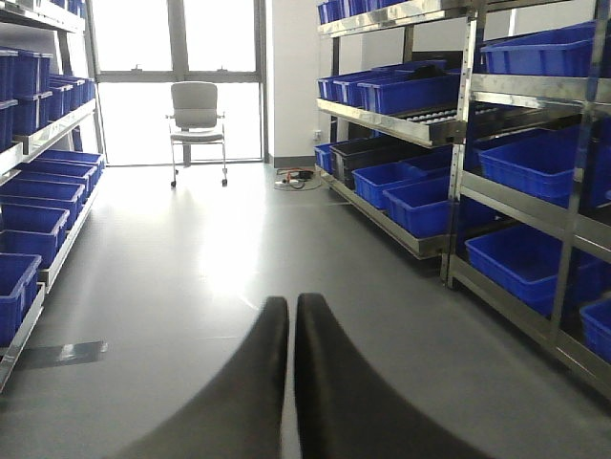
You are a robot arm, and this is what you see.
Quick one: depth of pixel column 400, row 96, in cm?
251.2 centimetres.
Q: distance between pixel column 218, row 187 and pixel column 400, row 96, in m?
2.027 metres.
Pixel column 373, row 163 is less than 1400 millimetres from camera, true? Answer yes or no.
No.
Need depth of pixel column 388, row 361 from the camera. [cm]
171.2 centimetres.
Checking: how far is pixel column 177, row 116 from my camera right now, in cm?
440.0 centimetres.
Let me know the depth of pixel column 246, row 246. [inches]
110.1 inches.
